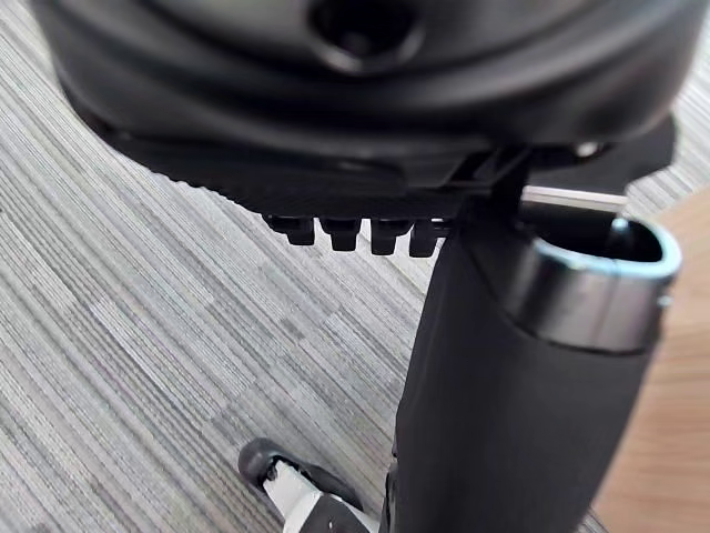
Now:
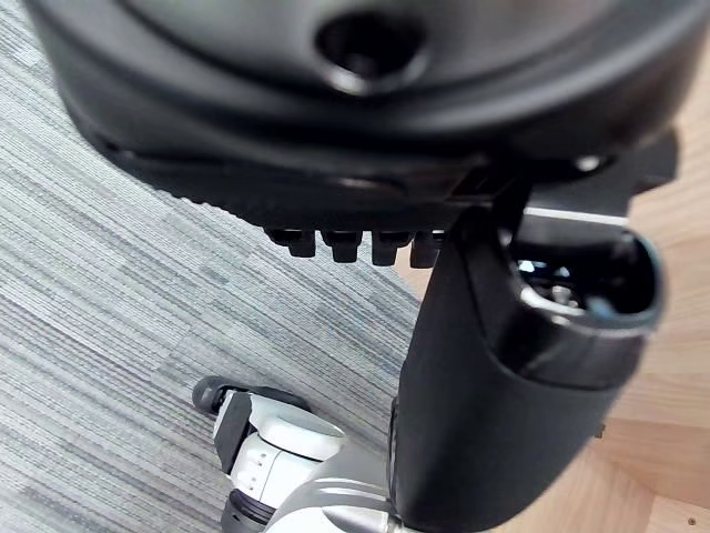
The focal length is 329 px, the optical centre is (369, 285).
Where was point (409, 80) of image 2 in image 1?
moved
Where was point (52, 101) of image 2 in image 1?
hidden
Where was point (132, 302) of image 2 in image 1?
[208, 342]
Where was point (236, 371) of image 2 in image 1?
[290, 440]
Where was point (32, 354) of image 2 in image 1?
[98, 377]
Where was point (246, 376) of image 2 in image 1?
[299, 449]
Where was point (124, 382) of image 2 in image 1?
[175, 426]
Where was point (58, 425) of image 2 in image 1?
[95, 460]
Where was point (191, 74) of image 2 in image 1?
moved
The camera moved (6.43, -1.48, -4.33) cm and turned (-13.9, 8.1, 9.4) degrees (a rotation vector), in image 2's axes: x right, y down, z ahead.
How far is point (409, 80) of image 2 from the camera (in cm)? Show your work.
Match in image 1: it moved, so can't triangulate
Depth by eye ≈ 4.2 cm
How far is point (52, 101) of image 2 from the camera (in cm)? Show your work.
Match in image 1: hidden, so can't triangulate
Depth by eye ≈ 52.8 cm
